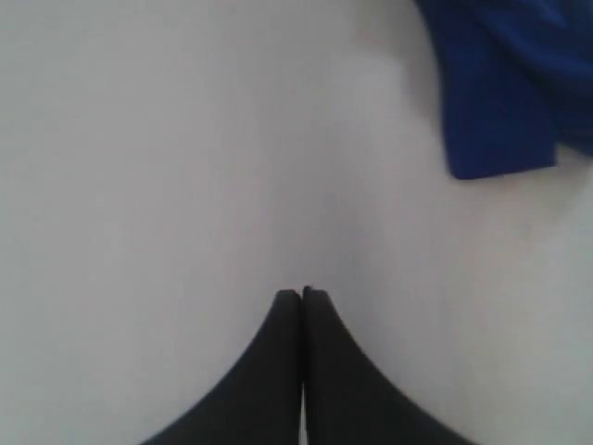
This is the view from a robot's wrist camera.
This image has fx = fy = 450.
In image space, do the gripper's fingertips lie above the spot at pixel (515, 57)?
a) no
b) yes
a
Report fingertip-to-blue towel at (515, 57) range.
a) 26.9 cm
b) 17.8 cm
a
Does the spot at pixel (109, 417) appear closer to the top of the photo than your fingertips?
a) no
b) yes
a
